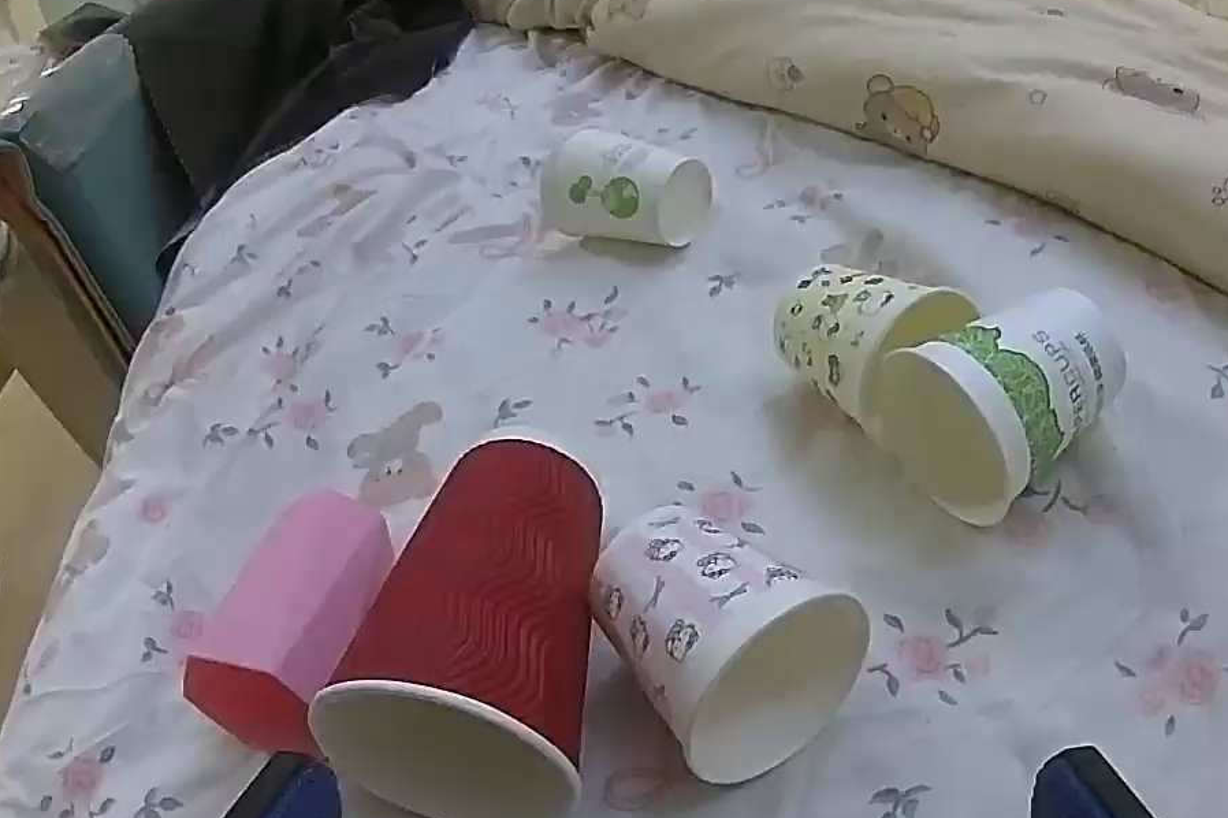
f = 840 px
1. Moving the center of a region of interest from the pink cup at pixel 290,621 over to the red cup at pixel 475,649, is the horizontal move to the right or left?
right
2. Passing an item from the spot of the pink cup at pixel 290,621 to the spot of the red cup at pixel 475,649, which image direction does it move: left or right?
right
